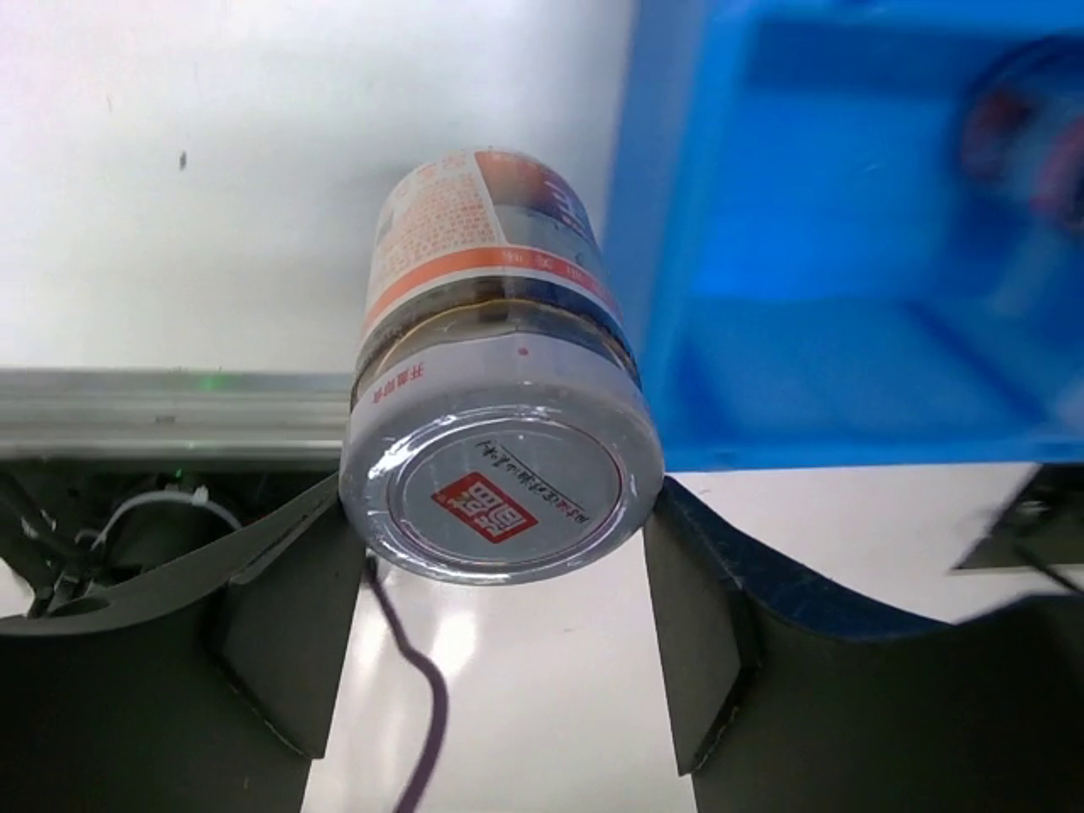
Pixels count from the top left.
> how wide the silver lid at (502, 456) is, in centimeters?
roughly 5.6 centimeters
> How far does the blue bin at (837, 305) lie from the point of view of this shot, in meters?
roughly 0.325 meters
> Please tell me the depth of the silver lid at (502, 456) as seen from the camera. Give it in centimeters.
roughly 11.5 centimeters
